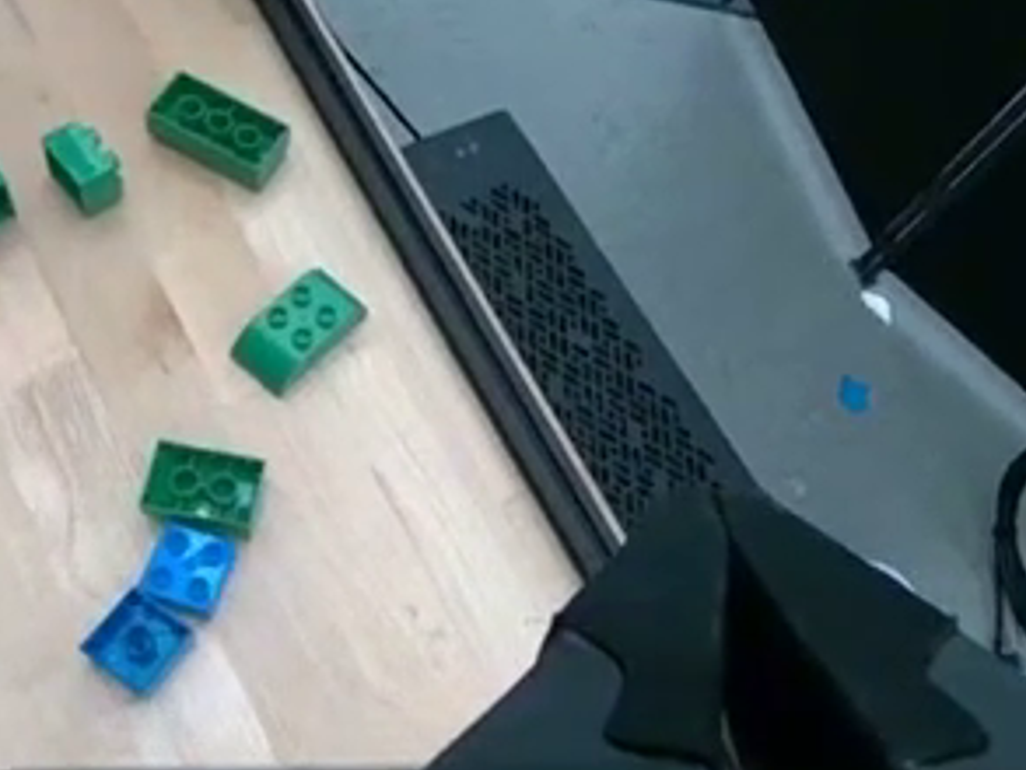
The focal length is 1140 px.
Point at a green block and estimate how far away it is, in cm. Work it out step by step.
Location: (204, 124)
Edges: (156, 98), (277, 161)
Size in pixels = √((277 − 156)² + (161 − 98)²) = 136 px
True size ≈ 6.9 cm
Depth = focal length × true size / size in pixels = 1140 × 6.9 / 136 = 57.8 cm
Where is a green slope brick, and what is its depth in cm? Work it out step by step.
Location: (313, 313)
Edges: (250, 374), (343, 288)
Size in pixels = √((343 − 250)² + (374 − 288)²) = 127 px
True size ≈ 6.0 cm
Depth = focal length × true size / size in pixels = 1140 × 6.0 / 127 = 53.9 cm
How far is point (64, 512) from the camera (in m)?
0.497
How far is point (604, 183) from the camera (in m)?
1.716
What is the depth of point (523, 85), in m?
1.750
